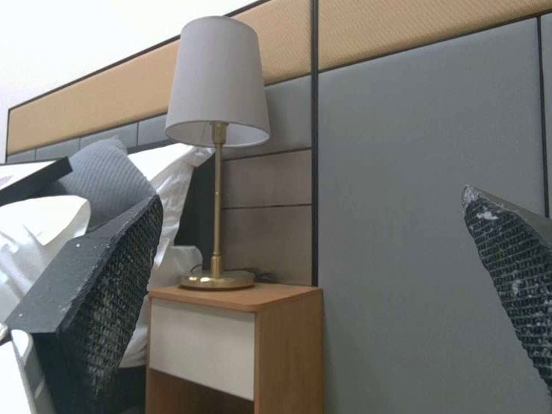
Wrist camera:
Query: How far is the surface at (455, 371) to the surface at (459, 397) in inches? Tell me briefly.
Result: Close to 1.6 in.
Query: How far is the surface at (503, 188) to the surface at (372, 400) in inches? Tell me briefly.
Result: Close to 17.5 in.
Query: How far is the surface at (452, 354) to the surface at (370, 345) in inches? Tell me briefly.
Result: Close to 6.9 in.
